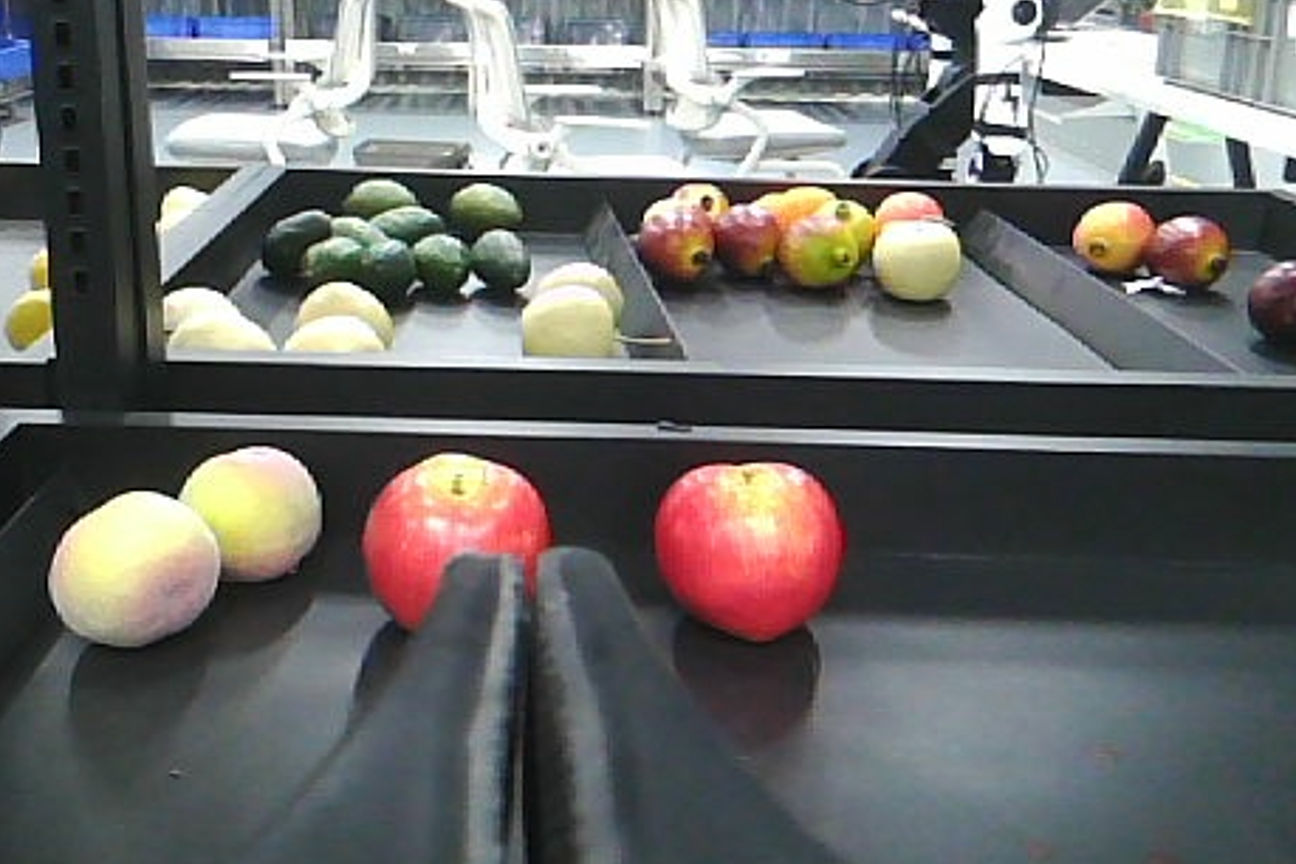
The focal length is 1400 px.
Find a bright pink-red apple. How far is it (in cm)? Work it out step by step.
Pixel: (746, 532)
Opposite edges: (656, 552), (842, 552)
Span in pixels = 842 - 656 = 186 px
Actual span ≈ 9.5 cm
Distance from the camera = focal length × actual span / span in pixels = 1400 × 9.5 / 186 = 71.5 cm
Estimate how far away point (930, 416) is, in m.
0.93
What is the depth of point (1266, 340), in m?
1.25
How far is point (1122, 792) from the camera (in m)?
0.61
